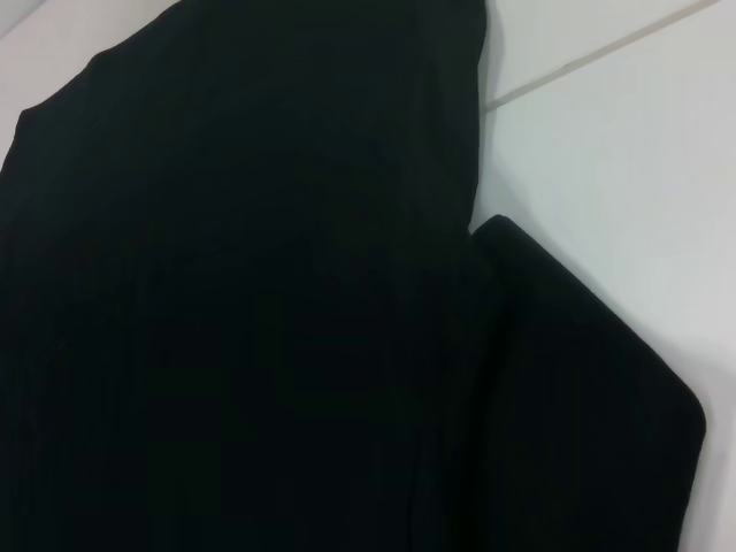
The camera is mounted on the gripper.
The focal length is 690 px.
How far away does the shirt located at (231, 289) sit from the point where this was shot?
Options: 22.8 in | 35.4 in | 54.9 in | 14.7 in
14.7 in
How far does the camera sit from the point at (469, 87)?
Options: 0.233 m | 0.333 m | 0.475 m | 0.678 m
0.333 m
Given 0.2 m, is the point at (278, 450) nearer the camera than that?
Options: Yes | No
No
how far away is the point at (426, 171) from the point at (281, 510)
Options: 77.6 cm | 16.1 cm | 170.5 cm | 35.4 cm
16.1 cm
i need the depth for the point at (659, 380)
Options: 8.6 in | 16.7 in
8.6 in
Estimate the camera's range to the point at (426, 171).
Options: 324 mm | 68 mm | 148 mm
324 mm
